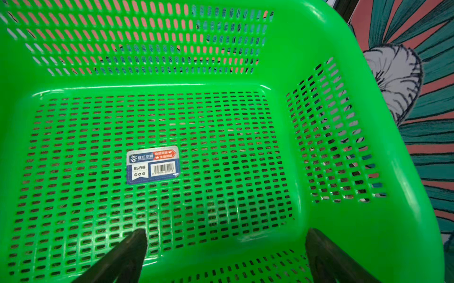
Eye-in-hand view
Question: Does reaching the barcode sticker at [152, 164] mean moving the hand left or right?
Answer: left

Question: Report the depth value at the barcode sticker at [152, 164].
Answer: about 20.5 centimeters

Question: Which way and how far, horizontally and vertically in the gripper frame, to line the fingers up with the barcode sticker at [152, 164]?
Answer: 9.5 centimeters to the left and 2.4 centimeters down

